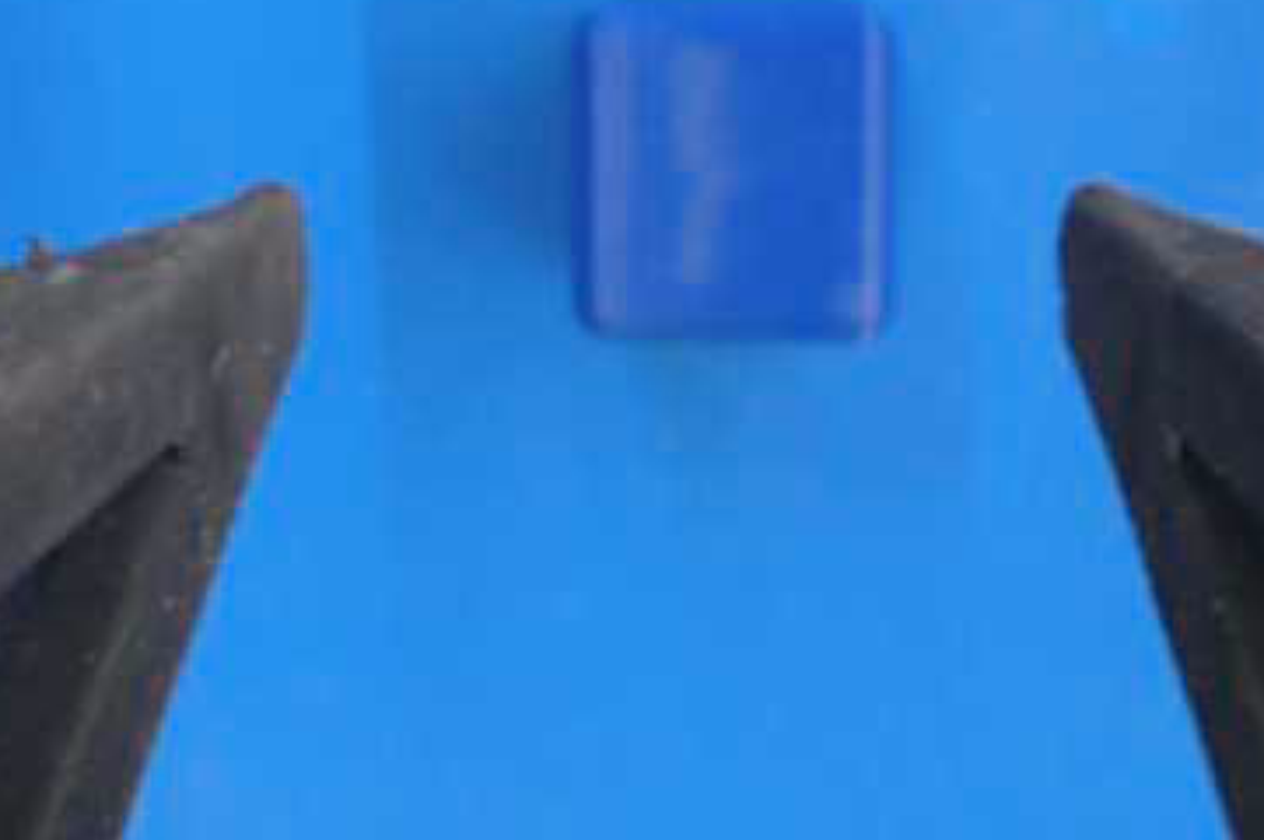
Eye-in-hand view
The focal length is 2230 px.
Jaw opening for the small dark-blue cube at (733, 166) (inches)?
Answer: About 1.5 in
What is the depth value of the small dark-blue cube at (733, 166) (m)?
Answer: About 0.262 m
